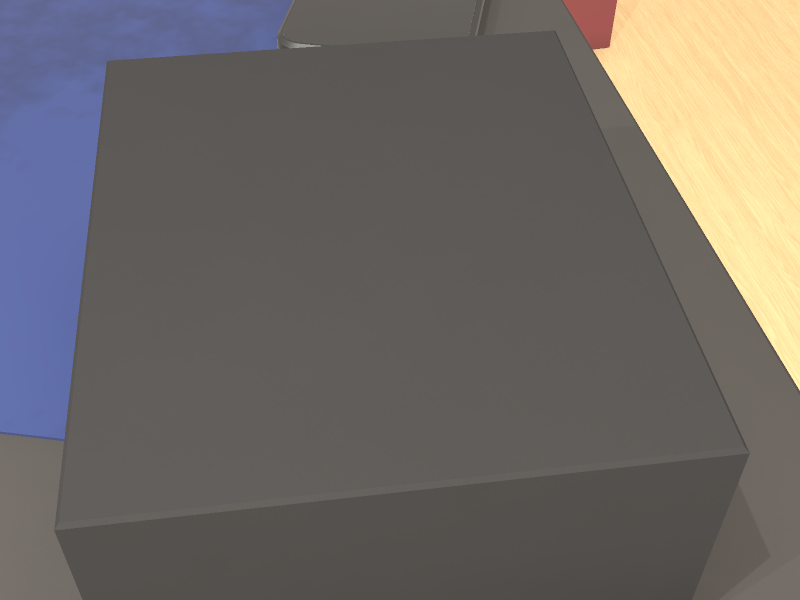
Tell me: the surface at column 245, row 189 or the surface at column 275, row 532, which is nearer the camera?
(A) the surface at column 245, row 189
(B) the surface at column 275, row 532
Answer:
B
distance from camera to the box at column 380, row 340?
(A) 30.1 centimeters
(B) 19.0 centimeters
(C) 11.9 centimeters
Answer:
B
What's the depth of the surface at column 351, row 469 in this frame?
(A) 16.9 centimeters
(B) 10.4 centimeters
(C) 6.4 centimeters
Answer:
A
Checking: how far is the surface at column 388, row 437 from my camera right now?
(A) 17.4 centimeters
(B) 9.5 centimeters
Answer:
A
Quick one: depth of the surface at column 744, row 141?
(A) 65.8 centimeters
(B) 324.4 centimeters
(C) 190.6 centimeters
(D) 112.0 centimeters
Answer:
C
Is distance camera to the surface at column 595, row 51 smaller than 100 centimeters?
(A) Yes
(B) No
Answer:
B
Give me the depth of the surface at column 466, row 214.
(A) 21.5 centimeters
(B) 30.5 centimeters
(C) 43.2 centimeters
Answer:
A
